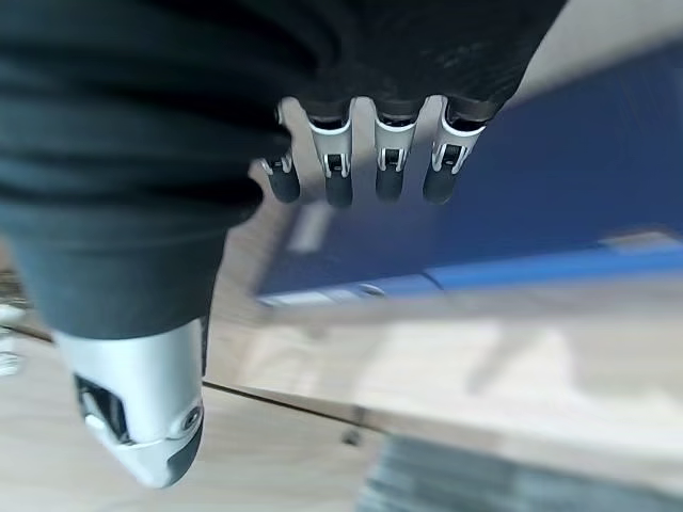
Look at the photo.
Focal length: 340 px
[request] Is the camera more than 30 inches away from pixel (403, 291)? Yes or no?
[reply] no
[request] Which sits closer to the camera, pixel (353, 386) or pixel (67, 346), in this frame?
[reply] pixel (67, 346)
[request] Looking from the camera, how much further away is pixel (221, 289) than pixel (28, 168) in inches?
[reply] roughly 14.8 inches
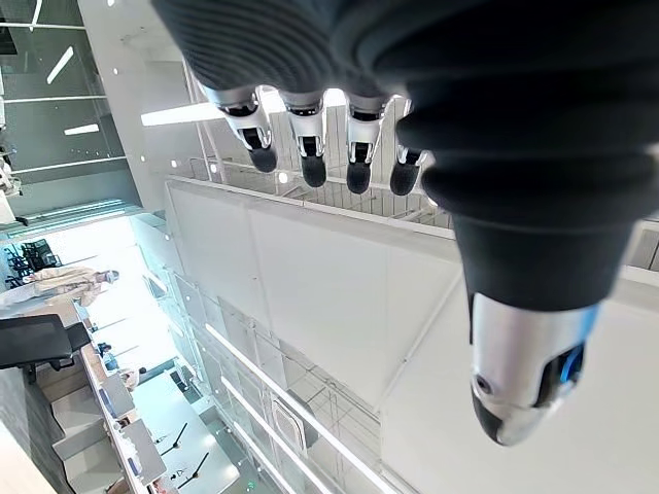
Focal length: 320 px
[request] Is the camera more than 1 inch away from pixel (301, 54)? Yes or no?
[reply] yes
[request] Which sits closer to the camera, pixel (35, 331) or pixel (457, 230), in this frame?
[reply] pixel (457, 230)
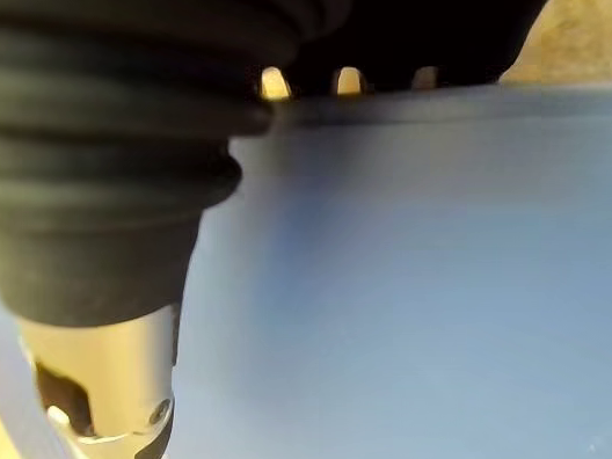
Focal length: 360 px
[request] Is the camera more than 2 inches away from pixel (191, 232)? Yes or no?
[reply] yes
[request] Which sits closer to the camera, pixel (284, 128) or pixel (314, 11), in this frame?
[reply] pixel (314, 11)
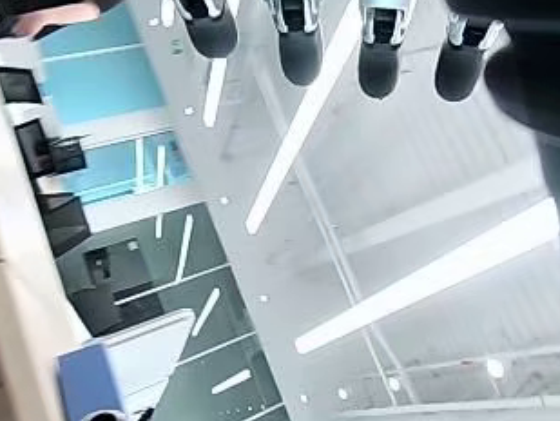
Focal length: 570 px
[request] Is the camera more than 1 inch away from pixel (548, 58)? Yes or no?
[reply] yes
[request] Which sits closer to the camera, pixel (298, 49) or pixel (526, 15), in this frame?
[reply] pixel (526, 15)
